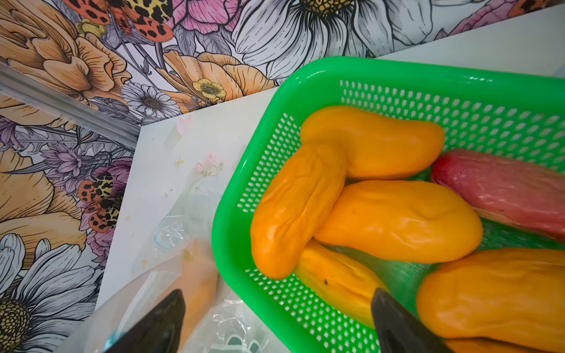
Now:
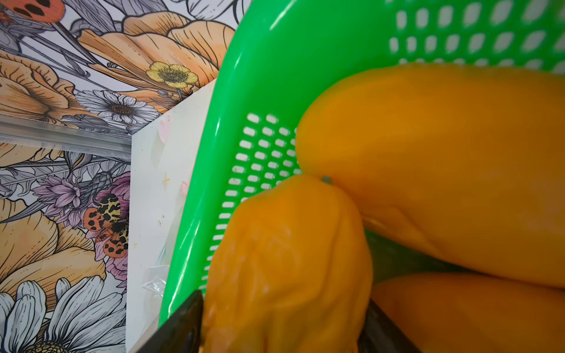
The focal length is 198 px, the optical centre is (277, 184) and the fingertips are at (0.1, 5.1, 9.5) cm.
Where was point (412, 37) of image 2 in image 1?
[348, 98]
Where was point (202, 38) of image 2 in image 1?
[242, 73]
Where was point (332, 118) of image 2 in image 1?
[320, 119]
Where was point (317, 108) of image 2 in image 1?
[313, 117]
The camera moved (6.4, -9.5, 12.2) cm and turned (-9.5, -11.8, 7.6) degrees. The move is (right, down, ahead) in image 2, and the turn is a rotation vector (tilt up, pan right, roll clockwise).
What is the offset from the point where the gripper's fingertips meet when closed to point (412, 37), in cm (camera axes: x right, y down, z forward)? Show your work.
In image 1: (348, 98)
Lens distortion: small, but non-square pixels can throw off triangulation
Depth by eye ≈ 8.9 cm
Right of the camera ≈ 6.1 cm
Down from the camera ≈ -6.2 cm
From the fingertips = (right, down, depth) - fingertips = (6.1, -6.2, 8.9) - (0.1, 5.1, 9.5) = (6.0, -11.3, -0.6) cm
Would the fingertips close on that exact spot? no
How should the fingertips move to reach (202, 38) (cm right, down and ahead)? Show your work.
In image 1: (242, 73)
Lens distortion: small
With the camera's turn undone = (242, 73) rotated by (9.5, 11.8, -7.6) degrees = (264, 32)
Shift in x = 264 - 202 = 62 px
Pixels from centre = 264 - 277 = -13 px
Depth = (focal length · move right - pixels from centre · move ahead) / shift = (198 · 6.4 - (-13) · 12.2) / 62 = (1267.2 - (-158.6)) / 62 = 1425.8 / 62 = 23.0 cm
Right of the camera ≈ -8.8 cm
Down from the camera ≈ -15.8 cm
From the fingertips = (right, down, depth) - fingertips = (-8.8, -15.8, 23.0) - (0.1, 5.1, 9.5) = (-8.9, -20.9, 13.5) cm
Would the fingertips close on that exact spot? no
